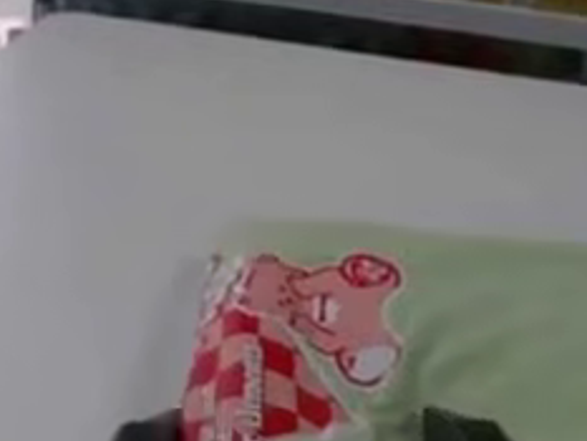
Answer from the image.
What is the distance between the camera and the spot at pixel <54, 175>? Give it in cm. I'd estimate 35.9 cm.
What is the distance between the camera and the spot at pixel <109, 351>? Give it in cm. I'd estimate 26.1 cm.
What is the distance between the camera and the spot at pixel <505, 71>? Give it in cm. I'd estimate 129.3 cm.
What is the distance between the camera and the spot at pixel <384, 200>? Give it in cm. I'd estimate 38.1 cm.
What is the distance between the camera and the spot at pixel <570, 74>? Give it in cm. I'd estimate 130.6 cm.
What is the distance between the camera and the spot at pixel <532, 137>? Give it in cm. I'd estimate 47.4 cm.
